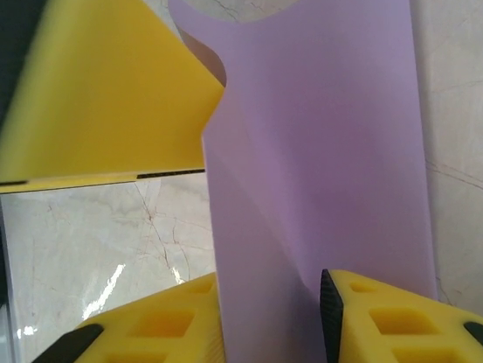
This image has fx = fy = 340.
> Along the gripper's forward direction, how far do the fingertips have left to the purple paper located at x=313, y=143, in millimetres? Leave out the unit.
31
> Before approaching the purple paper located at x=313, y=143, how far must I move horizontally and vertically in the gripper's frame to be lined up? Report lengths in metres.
right by 0.010; up by 0.029
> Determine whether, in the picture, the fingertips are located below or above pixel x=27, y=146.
below
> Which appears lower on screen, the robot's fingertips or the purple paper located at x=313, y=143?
the robot's fingertips
